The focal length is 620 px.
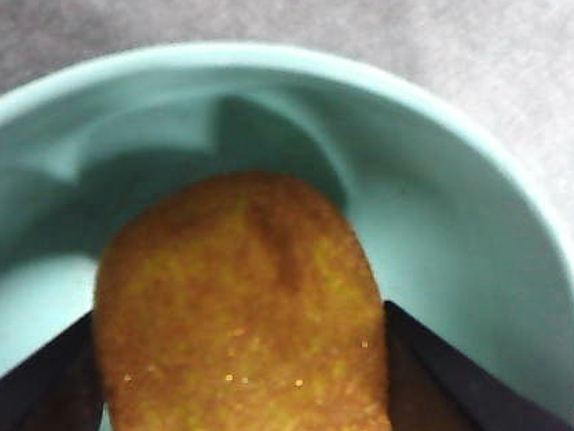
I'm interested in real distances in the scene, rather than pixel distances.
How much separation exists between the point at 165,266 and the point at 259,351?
20 mm

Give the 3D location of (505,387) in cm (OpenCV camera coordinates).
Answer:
(3.1, 2.4, 9.2)

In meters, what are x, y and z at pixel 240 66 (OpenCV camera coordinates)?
(-0.007, -0.022, 0.090)

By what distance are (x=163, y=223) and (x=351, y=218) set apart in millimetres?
54

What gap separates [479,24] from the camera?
0.140m

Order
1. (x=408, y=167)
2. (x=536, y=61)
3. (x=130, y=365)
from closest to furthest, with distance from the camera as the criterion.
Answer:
(x=130, y=365) < (x=408, y=167) < (x=536, y=61)

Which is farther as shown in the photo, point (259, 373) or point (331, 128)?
point (331, 128)

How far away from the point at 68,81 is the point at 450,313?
0.290 ft

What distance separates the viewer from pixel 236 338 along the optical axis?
0.098 metres

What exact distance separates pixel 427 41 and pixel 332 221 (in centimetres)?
5.4

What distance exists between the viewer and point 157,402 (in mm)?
98

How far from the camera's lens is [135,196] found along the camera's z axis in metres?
0.136

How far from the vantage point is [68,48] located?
0.415 feet

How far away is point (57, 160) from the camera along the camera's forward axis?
120 millimetres

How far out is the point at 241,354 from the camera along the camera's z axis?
99mm

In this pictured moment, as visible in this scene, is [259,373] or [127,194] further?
[127,194]

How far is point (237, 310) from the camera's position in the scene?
0.099 meters

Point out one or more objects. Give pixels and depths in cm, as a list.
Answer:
- yellow-brown fruit [244,338]: 9.9 cm
- bowl [211,62]: 8.5 cm
